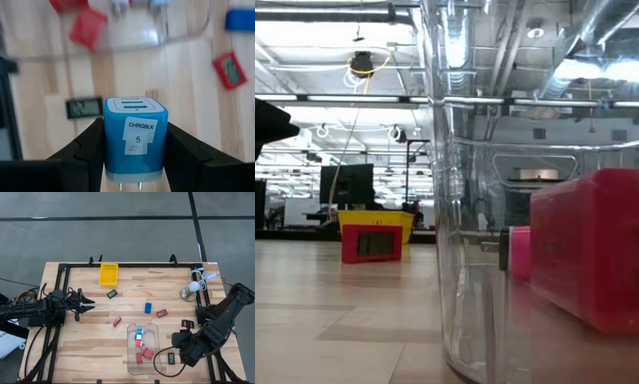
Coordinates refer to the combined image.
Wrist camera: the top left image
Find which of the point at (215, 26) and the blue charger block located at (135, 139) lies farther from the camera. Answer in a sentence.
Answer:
In terms of distance to the camera, between the point at (215, 26) and the blue charger block located at (135, 139) the larger belongs to the point at (215, 26).
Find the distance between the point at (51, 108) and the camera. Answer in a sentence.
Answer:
In this image, the depth of the point at (51, 108) is roughly 29.7 centimeters.
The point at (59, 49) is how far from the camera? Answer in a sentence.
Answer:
The depth of the point at (59, 49) is 29.2 centimeters.
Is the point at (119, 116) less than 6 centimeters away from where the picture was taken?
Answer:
no
